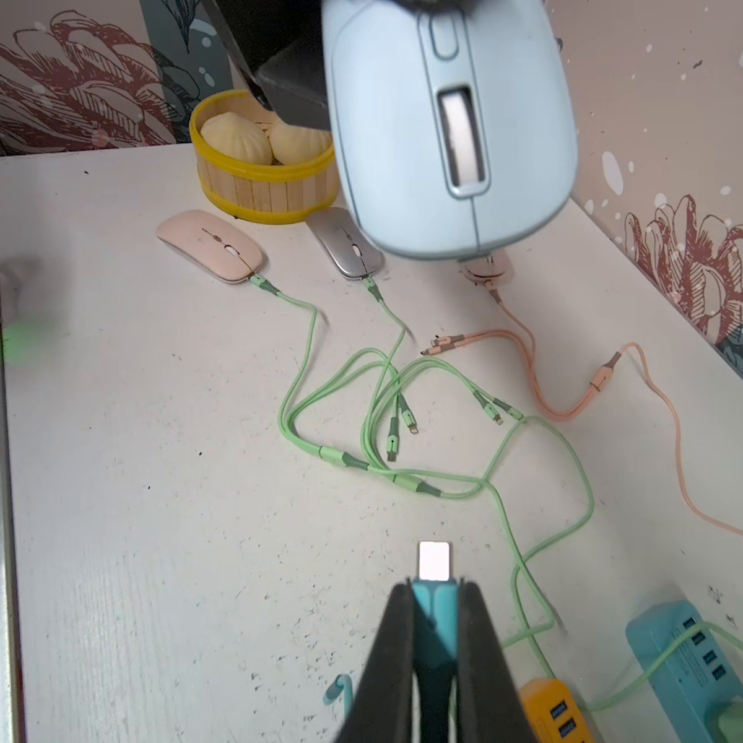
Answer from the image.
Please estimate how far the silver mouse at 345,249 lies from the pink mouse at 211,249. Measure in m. 0.14 m
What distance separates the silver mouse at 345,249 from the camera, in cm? 46 cm
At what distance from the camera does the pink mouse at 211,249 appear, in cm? 43 cm
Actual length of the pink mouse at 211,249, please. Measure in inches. 4 in
